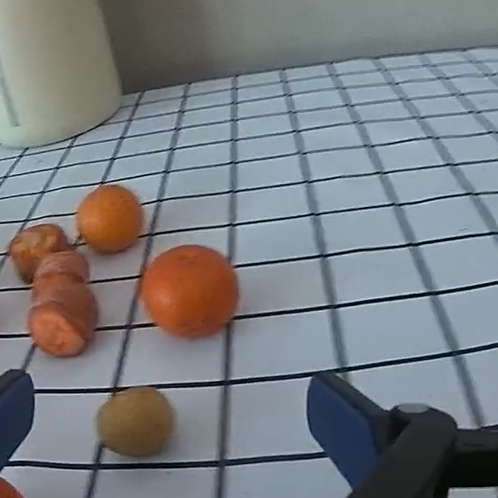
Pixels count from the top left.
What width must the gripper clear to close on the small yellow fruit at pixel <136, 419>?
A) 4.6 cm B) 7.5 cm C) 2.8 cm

C

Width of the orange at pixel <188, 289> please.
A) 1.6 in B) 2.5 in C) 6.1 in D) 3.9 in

A

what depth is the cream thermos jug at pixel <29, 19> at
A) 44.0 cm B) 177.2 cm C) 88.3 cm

A

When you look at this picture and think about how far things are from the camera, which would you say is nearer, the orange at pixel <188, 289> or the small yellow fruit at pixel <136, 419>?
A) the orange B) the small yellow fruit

B

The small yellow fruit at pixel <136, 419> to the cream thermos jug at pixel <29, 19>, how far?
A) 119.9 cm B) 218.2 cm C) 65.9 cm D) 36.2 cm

D

